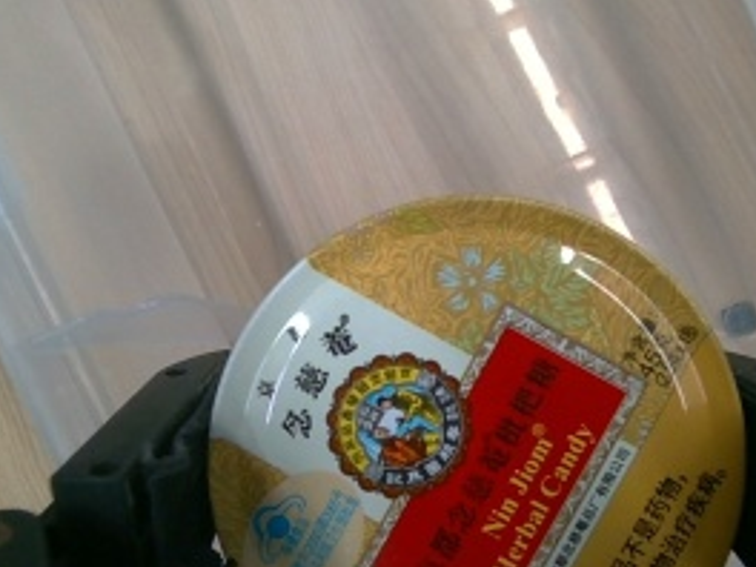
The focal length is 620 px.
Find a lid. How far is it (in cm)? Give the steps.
Pixel: (479, 419)
Endpoints: (213, 439), (743, 439)
Span in pixels = 743 - 213 = 530 px
Real span ≈ 6.4 cm
Distance = focal length × real span / span in pixels = 620 × 6.4 / 530 = 7.5 cm
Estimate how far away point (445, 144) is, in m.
0.19
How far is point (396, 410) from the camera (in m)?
0.07
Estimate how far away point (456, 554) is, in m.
0.07
